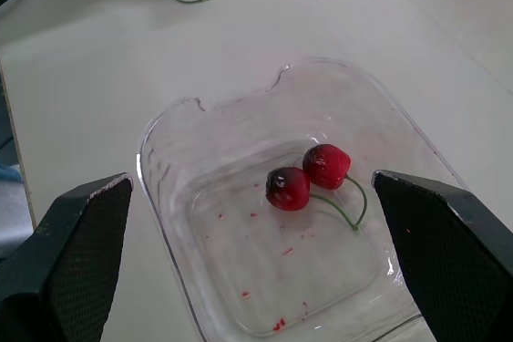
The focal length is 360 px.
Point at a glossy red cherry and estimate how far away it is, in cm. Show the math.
Location: (287, 182)
Opposite edges: (266, 189), (309, 189)
Size in pixels = 309 − 266 = 43 px
Real size ≈ 2.8 cm
Distance = focal length × real size / size in pixels = 360 × 2.8 / 43 = 23.4 cm
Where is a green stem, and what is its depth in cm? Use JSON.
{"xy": [322, 198], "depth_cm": 25.1}
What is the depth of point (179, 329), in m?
0.21
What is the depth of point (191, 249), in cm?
23.7
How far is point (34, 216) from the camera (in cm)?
25.2
